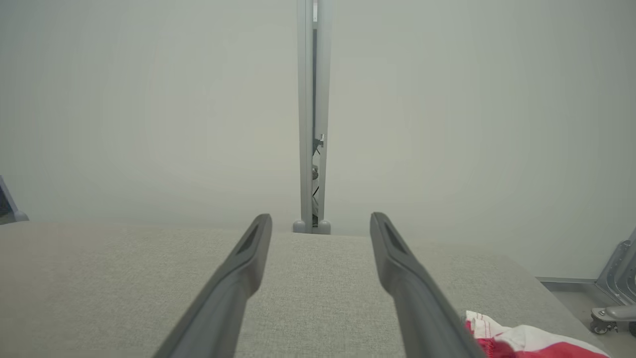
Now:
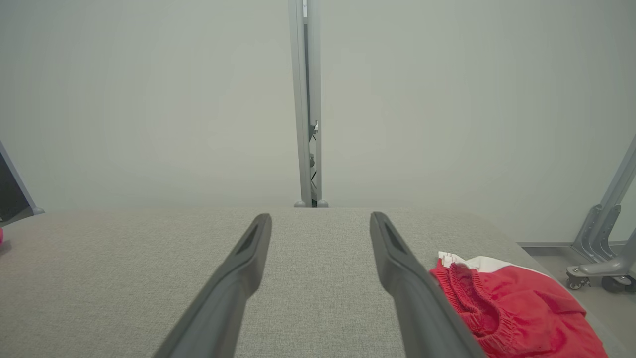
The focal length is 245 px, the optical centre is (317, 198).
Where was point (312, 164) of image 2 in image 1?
[315, 177]
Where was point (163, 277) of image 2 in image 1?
[113, 326]
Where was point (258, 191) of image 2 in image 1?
[253, 205]
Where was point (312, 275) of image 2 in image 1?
[302, 338]
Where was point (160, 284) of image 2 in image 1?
[108, 337]
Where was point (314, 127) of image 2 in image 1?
[319, 140]
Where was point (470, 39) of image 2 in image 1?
[499, 51]
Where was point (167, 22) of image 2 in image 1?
[163, 17]
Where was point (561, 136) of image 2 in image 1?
[592, 164]
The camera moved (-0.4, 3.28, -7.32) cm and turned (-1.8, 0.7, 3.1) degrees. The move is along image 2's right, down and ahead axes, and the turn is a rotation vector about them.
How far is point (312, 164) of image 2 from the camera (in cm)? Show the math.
In image 1: (315, 177)
Lens distortion: small
Corrected for the turn = (315, 177) rotated by (1.8, -0.7, -3.1) degrees = (311, 169)
Shift in y = 169 − 164 = 5 px, too small to triangulate
Depth by eye ≈ 78.2 cm
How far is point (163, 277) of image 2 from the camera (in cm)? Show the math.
In image 1: (113, 326)
Lens distortion: too large to triangulate
Depth by eye ≈ 32.4 cm
